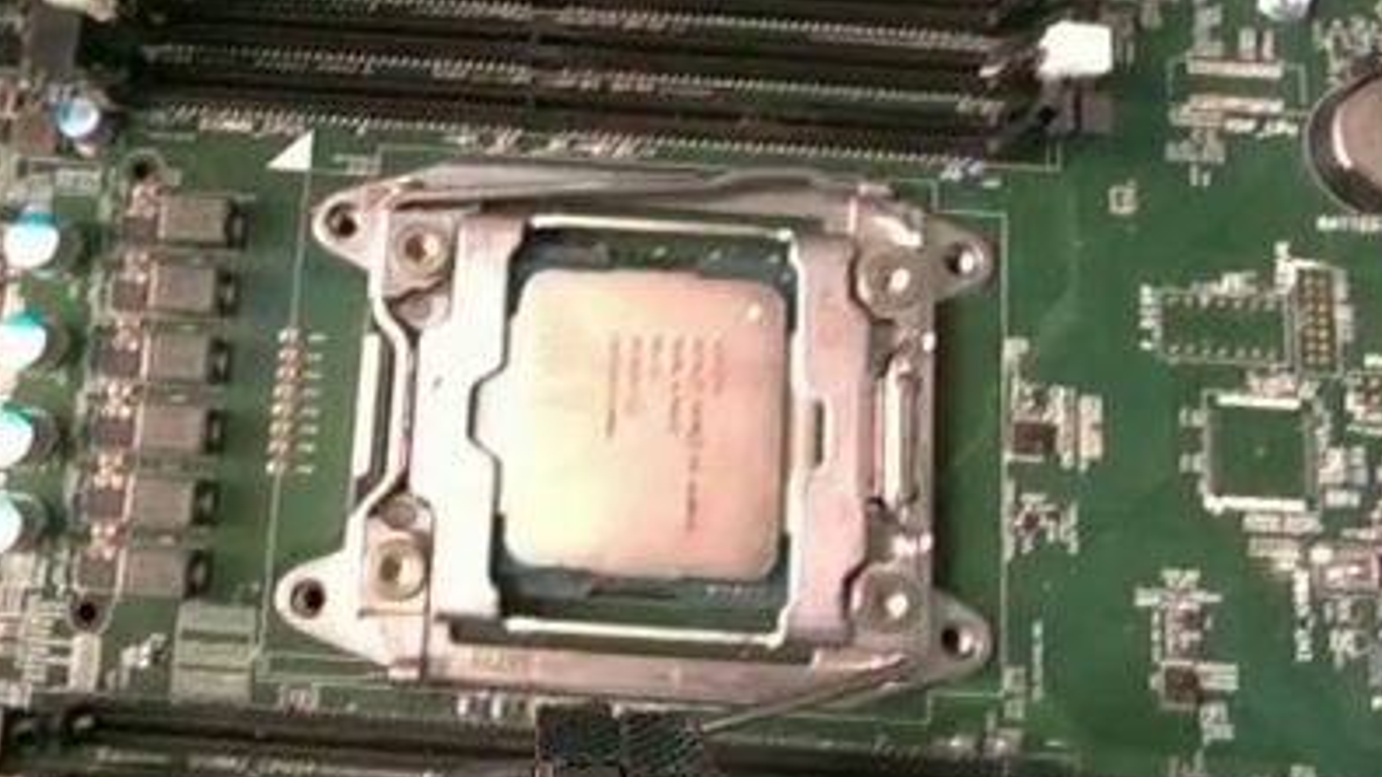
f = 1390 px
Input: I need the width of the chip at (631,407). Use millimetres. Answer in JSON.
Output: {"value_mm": 44}
